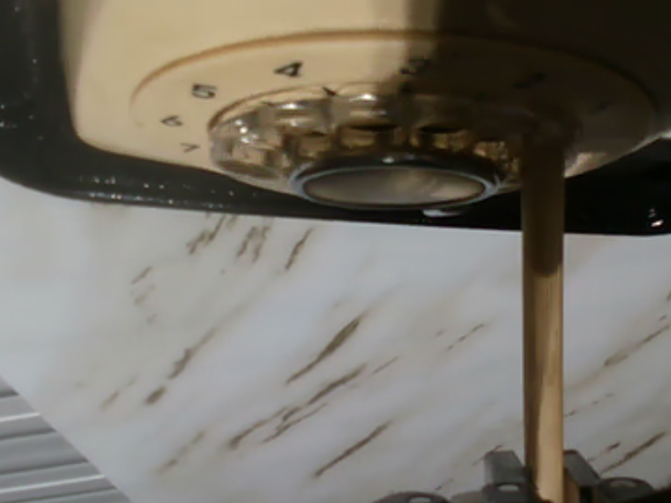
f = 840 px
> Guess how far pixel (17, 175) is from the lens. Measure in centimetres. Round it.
about 27 centimetres
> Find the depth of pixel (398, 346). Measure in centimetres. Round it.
about 41 centimetres
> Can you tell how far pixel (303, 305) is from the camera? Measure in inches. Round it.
about 15 inches
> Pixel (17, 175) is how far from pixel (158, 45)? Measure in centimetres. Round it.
about 16 centimetres
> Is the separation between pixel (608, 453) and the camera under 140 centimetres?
yep
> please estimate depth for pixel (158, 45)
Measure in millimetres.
about 134 millimetres
